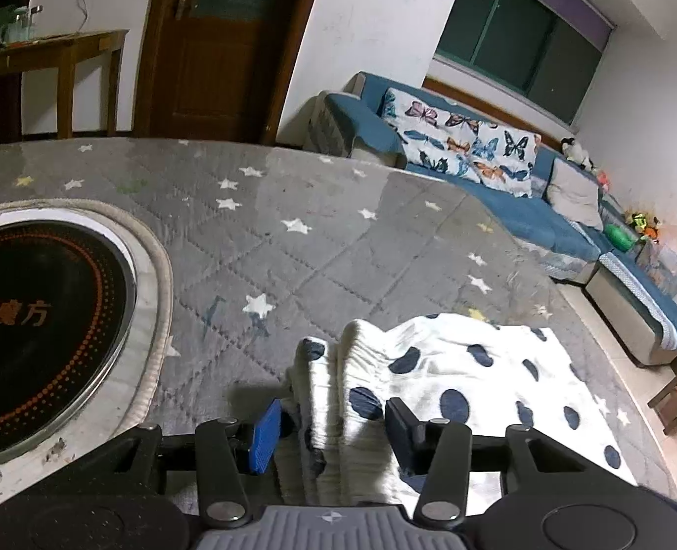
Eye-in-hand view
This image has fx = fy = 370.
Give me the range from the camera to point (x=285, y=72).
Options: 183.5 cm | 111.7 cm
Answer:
183.5 cm
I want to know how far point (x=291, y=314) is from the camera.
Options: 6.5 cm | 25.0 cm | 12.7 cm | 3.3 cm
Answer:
25.0 cm
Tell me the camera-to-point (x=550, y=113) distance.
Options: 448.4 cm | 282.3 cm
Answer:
282.3 cm
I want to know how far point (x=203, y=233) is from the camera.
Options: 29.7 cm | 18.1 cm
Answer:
29.7 cm
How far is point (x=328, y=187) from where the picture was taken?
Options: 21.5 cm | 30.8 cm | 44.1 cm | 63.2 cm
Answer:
44.1 cm
